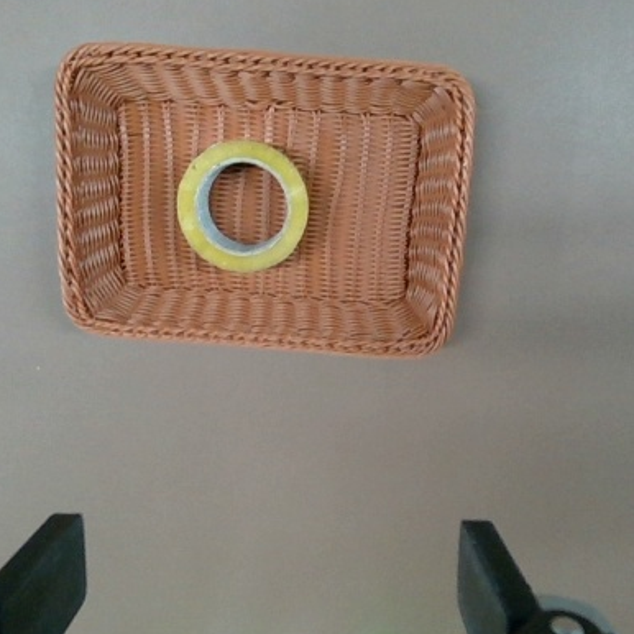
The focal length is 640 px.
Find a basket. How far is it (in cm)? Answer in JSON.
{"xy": [376, 133], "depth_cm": 57.6}
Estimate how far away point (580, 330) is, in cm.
61.6
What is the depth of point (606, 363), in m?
0.62
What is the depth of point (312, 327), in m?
0.58
